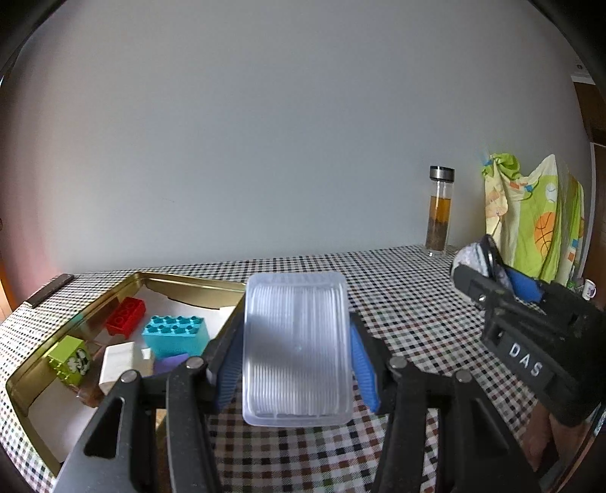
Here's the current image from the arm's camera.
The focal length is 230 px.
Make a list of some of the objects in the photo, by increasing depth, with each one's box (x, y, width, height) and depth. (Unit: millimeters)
- white toy block: [99, 342, 55, 53]; 134 mm
- turquoise toy block: [142, 316, 67, 42]; 182 mm
- red toy block: [105, 297, 41, 42]; 215 mm

